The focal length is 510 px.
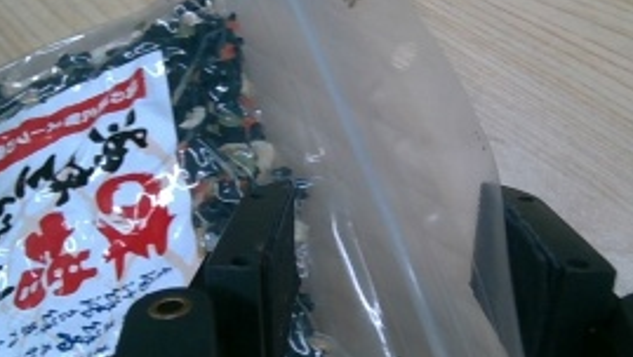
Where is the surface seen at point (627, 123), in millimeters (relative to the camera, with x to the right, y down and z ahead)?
(88, -16, 141)

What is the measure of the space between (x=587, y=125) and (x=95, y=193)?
0.468 feet

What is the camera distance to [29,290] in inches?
5.57

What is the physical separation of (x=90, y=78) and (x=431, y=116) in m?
0.111

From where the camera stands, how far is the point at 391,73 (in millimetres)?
167

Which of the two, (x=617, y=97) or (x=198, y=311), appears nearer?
(x=198, y=311)

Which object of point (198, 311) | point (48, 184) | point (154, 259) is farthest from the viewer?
point (48, 184)

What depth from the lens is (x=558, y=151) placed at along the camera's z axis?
0.142 metres

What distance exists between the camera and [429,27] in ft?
0.567

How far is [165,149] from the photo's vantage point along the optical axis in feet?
0.494

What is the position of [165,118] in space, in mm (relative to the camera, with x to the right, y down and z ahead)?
(-44, -18, 156)

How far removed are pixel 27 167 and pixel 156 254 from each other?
0.198 ft

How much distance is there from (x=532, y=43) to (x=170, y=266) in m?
0.127

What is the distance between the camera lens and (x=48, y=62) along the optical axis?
190mm

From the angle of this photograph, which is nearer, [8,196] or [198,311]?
[198,311]

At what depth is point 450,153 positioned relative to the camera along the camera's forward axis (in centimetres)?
14.4

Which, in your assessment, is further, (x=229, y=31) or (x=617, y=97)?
(x=229, y=31)

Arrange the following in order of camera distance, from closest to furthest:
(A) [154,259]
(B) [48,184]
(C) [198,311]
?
(C) [198,311]
(A) [154,259]
(B) [48,184]

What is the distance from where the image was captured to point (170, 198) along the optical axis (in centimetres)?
14.3

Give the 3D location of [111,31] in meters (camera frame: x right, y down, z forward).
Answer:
(-0.075, -0.054, 0.196)

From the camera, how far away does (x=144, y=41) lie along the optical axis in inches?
6.85

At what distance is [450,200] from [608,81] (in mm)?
64

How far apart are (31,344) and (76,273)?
0.068 feet
